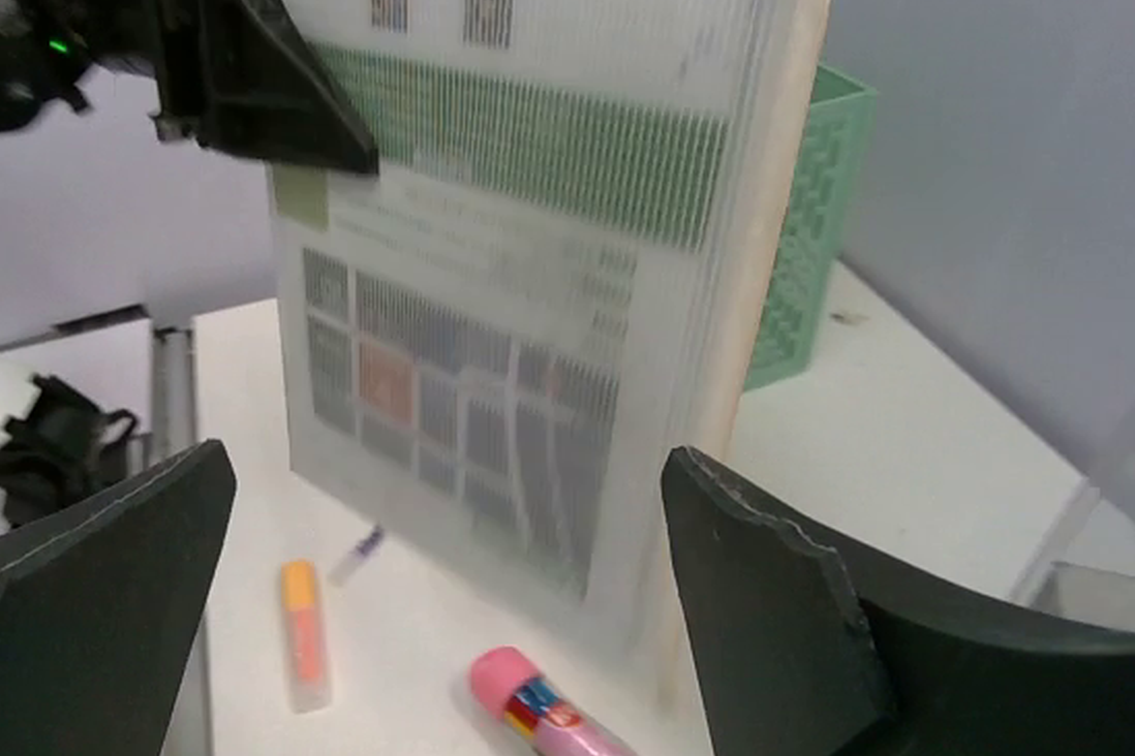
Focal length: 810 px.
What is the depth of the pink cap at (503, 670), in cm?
52.3
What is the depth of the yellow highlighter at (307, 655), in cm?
61.0
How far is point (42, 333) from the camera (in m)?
0.90
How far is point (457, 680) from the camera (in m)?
0.56
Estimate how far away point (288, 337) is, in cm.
39.0
